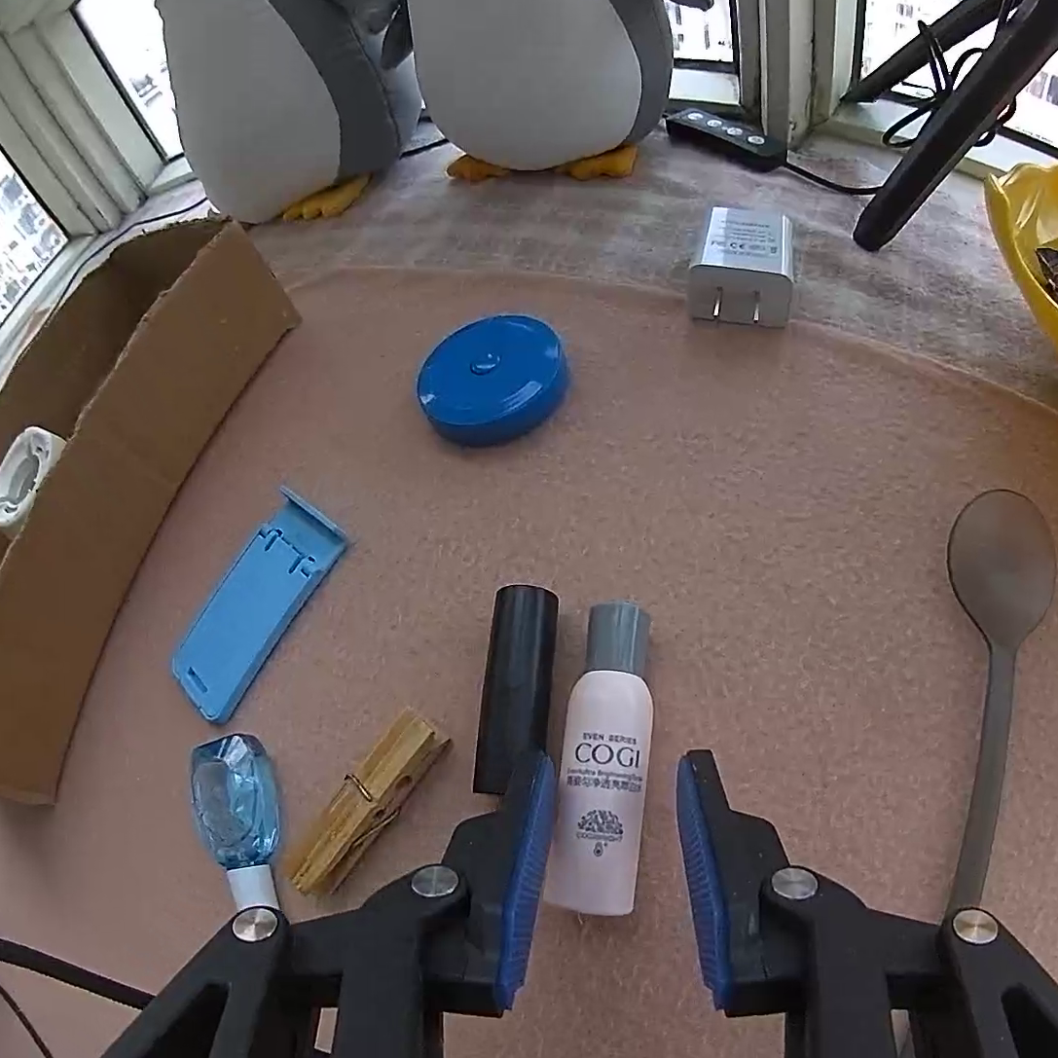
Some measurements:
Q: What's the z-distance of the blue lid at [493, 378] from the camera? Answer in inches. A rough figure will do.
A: The blue lid at [493, 378] sits about 7 inches away.
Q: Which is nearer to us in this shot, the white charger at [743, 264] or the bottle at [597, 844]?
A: Looks like the bottle.
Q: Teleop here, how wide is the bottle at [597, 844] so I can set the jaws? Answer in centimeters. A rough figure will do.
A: It's about 2 centimeters across.
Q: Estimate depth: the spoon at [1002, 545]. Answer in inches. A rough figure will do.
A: The camera is 6 inches from the spoon at [1002, 545].
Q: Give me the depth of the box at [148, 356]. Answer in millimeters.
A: The box at [148, 356] sits about 157 millimeters away.
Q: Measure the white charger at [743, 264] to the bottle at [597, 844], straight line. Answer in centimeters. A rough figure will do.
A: They're about 17 centimeters apart.
